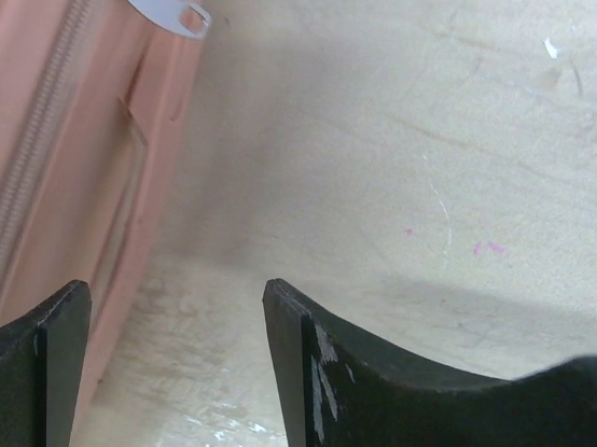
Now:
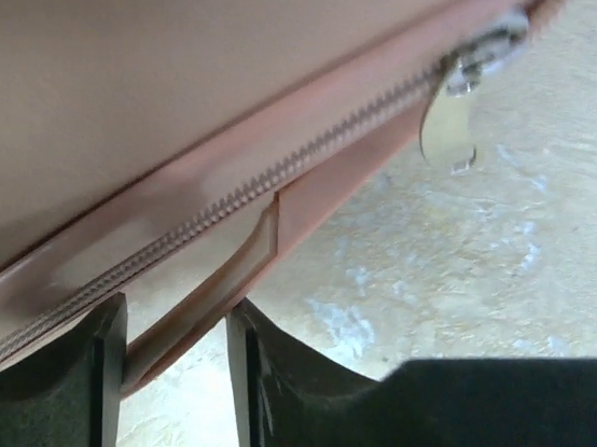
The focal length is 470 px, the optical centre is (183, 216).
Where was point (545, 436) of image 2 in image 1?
on the gripper
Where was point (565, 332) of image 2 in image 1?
out of view
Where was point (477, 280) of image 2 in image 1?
out of view
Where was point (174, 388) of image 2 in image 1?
out of view
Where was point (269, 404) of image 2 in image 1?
on the gripper
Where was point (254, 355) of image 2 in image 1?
on the gripper
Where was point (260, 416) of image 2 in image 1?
on the gripper
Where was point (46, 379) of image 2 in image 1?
on the gripper
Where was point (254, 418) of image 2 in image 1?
on the gripper
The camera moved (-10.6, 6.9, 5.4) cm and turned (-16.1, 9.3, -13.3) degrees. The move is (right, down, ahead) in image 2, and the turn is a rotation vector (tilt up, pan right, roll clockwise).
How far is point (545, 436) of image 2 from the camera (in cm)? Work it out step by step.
Match in image 1: it moves with the camera, so can't triangulate
Depth ≈ 3.1 cm
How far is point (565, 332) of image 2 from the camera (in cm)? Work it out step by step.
Match in image 1: out of view, so can't triangulate
Depth ≈ 18.2 cm
